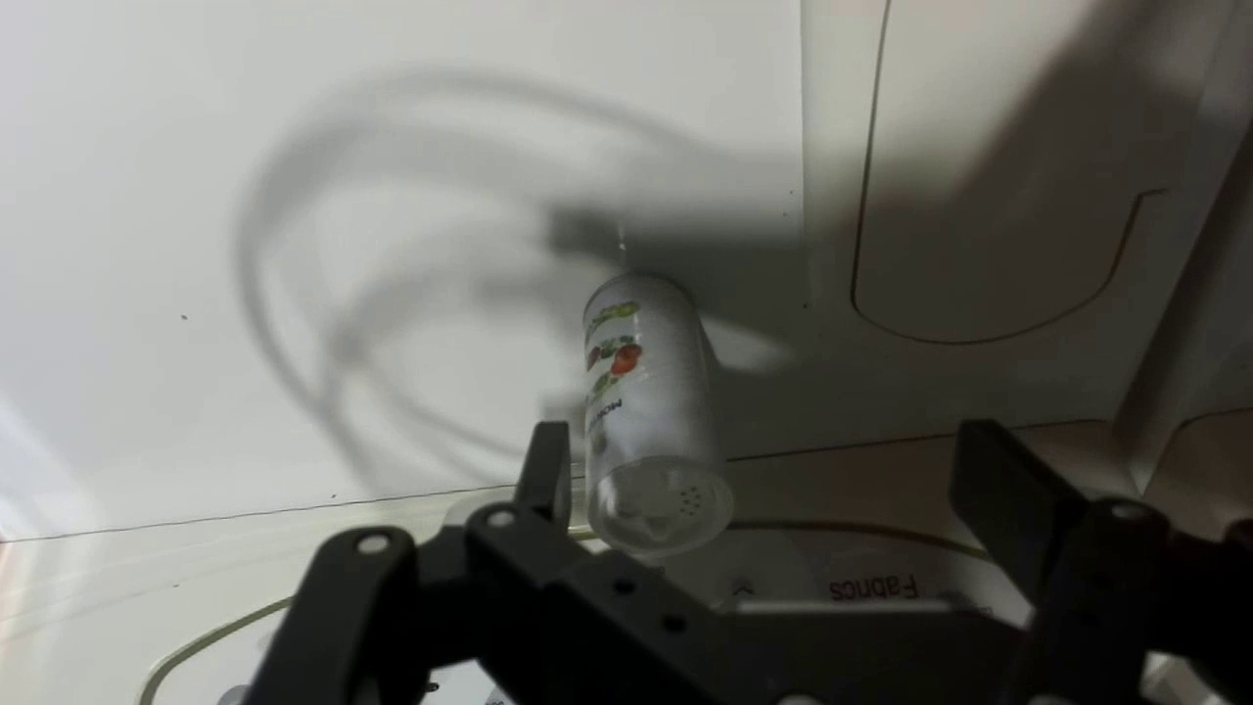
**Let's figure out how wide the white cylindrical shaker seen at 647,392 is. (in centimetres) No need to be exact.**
4 cm

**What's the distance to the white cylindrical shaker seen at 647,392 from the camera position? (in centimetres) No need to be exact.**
20 cm

